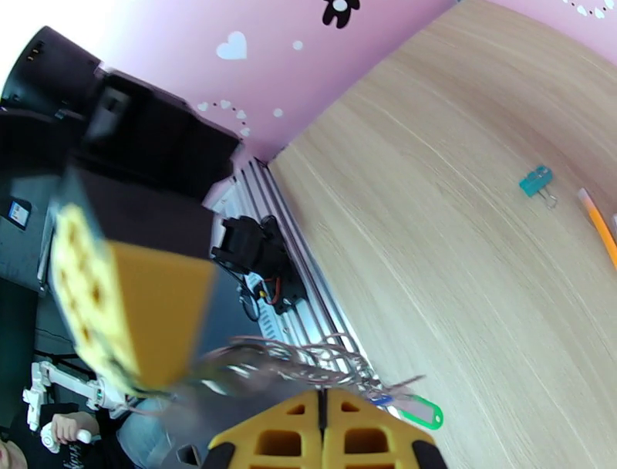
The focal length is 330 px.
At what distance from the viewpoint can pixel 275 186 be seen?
703 millimetres

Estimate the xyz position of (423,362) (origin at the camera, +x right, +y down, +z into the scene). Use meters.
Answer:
(0.139, 0.159, 0.398)

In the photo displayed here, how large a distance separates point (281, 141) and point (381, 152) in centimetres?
33.1

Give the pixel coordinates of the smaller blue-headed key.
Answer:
(380, 399)

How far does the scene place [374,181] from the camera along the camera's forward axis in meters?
0.55

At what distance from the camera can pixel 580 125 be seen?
344 mm

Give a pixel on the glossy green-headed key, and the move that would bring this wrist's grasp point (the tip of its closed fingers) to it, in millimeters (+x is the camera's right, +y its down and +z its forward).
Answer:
(419, 413), offset (132, 176, 282)

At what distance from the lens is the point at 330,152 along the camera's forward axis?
63.7 centimetres

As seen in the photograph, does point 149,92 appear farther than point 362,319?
No

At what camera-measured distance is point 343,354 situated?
45.8cm

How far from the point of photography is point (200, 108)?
2.131 feet

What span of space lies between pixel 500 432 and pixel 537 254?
235 millimetres

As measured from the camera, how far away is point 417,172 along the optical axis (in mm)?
503

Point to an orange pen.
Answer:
(603,230)

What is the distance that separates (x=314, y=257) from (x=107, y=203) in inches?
19.66

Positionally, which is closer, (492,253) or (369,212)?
(492,253)

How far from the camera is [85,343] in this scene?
0.08 m

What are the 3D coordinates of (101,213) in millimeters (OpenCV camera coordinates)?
(-58, -8, 72)

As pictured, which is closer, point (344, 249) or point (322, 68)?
point (344, 249)

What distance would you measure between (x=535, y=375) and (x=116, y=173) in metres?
0.44

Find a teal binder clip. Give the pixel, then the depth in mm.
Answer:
(538, 183), 365 mm
